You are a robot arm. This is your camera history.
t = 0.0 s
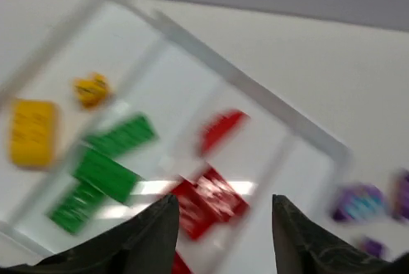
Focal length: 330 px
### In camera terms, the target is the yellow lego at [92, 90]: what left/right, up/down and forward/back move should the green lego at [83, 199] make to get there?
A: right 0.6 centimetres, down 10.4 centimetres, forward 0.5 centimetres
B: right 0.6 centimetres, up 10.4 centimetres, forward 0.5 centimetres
B

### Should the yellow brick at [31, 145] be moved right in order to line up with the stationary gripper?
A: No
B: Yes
B

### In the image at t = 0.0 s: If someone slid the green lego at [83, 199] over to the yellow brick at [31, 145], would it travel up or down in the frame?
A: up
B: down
A

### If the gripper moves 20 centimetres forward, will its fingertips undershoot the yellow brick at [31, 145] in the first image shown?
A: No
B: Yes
A

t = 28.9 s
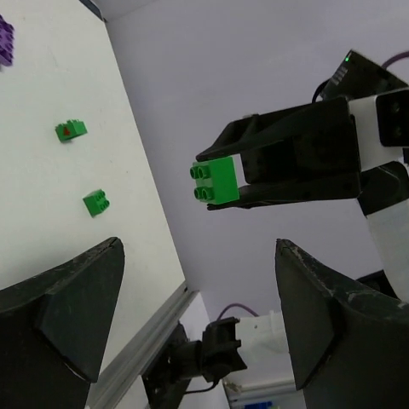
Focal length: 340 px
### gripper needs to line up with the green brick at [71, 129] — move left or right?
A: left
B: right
A

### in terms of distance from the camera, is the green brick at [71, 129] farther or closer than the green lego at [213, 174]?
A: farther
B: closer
A

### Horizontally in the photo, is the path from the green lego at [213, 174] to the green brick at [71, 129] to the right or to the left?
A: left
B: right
A

